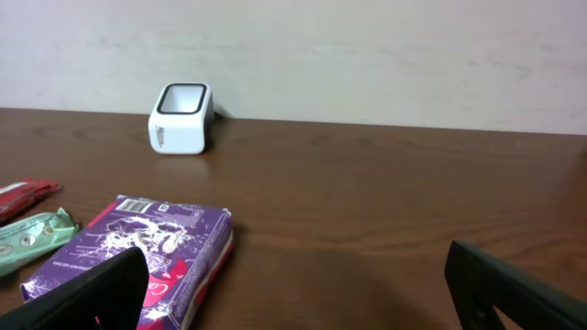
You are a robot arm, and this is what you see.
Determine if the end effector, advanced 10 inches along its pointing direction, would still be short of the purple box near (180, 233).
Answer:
Nope.
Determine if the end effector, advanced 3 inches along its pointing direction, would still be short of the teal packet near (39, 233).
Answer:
Yep.
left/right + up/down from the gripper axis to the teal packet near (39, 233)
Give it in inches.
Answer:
Left 9.8 inches, down 4.4 inches.
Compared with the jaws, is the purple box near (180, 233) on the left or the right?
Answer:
Left.
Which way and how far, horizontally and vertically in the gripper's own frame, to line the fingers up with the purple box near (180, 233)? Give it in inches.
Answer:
Left 3.7 inches, down 3.5 inches.
